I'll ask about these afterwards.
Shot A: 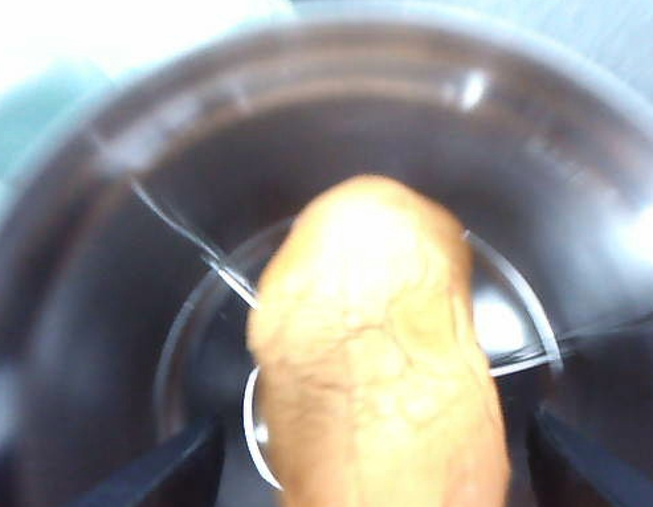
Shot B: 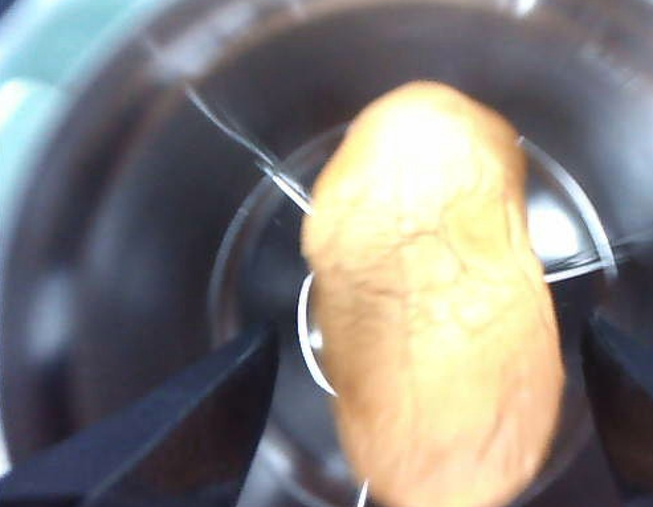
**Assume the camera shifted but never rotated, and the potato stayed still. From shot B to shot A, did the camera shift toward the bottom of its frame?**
no

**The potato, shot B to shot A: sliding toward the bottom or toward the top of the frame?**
toward the bottom

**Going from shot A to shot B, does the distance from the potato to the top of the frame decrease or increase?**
decrease

